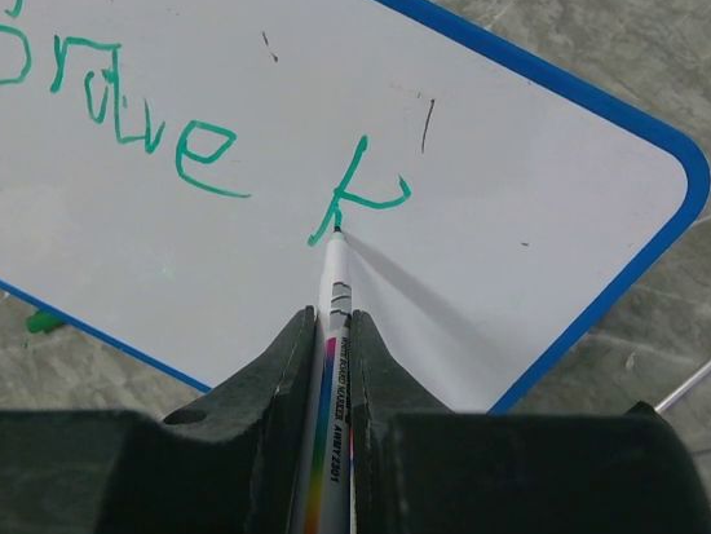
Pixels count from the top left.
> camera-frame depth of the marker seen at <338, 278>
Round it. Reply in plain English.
The marker seen at <338, 278> appears at a camera distance of 16 centimeters.
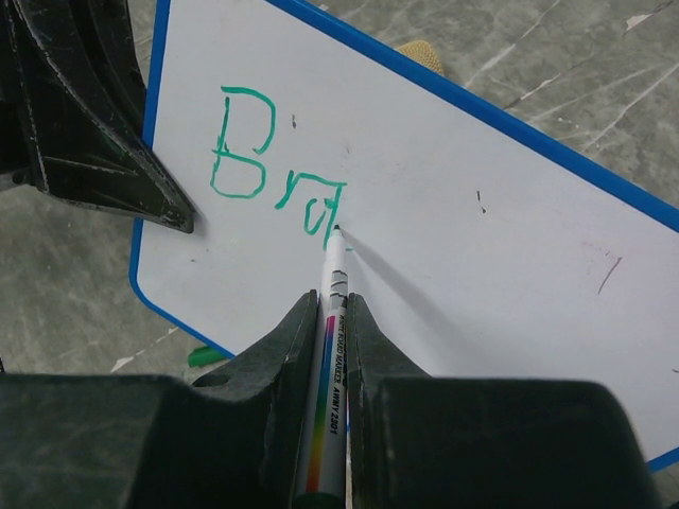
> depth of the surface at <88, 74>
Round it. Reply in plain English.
The surface at <88, 74> appears at a camera distance of 19 centimeters.
